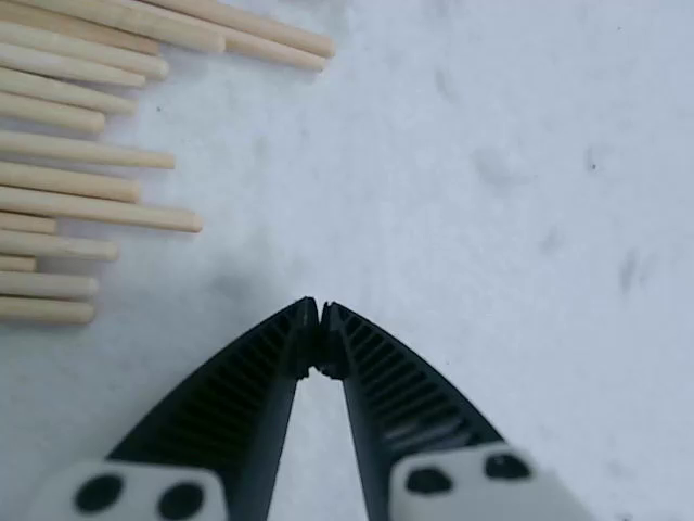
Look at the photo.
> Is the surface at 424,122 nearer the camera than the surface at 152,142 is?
Nope
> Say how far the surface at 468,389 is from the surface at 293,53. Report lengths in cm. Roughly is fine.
Approximately 13 cm.
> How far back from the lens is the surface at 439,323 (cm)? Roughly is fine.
Looks like 17 cm.
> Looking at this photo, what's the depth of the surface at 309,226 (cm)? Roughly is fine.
16 cm or so.
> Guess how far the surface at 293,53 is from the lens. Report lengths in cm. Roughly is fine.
The surface at 293,53 sits about 15 cm away.
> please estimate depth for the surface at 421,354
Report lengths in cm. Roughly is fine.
Roughly 17 cm from the viewpoint.
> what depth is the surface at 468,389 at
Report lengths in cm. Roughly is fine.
Maybe 17 cm.
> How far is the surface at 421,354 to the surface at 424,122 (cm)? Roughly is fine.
Roughly 8 cm.
